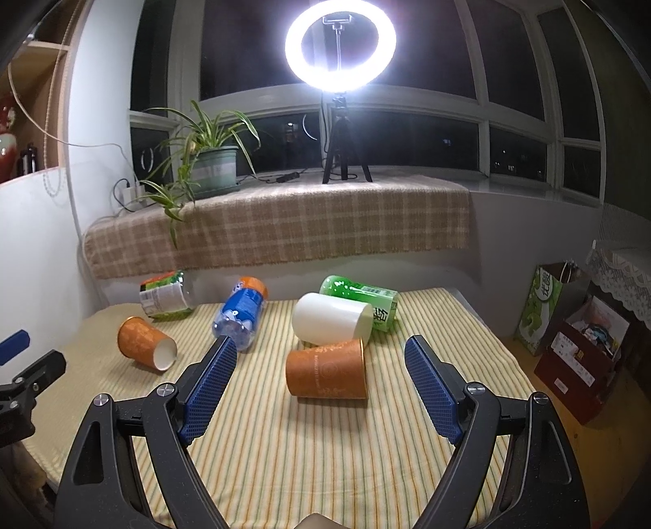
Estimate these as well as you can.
Prompt: Depth-wise, which is further back, the surface at x=213, y=422 or the surface at x=450, y=159?
Response: surface at x=450, y=159

Prompt: camera to the surface at x=339, y=232 distance pls
Measure in millimeters.
Response: 465

Prompt: Need depth of the surface at x=351, y=398 from the camera. Measure in millimeters.
Response: 263

Prompt: What's the z-distance of the surface at x=393, y=365 from the camera, in millimeters?
Response: 306

Prompt: From this vantage point, how far off is the surface at x=281, y=287, in millimeters?
Response: 505

Prompt: I need the actual distance from the surface at x=339, y=232 to the surface at x=213, y=422, not the on-screen one. Measure in millimeters.
Response: 376

Prompt: Distance of the surface at x=508, y=228 from the lens, in millimeters?
Response: 470

Prompt: The surface at x=393, y=365 to the surface at x=351, y=398, how far, in millimeters?
Response: 78

